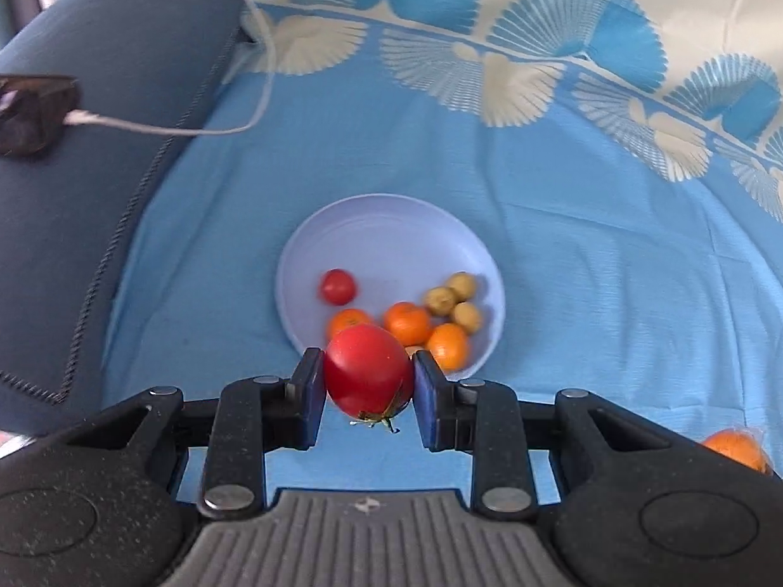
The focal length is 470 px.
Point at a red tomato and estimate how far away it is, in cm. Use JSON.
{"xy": [368, 370], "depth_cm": 12.5}
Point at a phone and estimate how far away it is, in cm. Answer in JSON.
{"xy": [12, 115], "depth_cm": 25.3}
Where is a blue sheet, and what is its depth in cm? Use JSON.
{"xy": [667, 298], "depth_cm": 44.1}
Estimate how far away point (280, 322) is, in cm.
37.5
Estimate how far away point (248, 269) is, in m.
0.398
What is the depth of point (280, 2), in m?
0.560
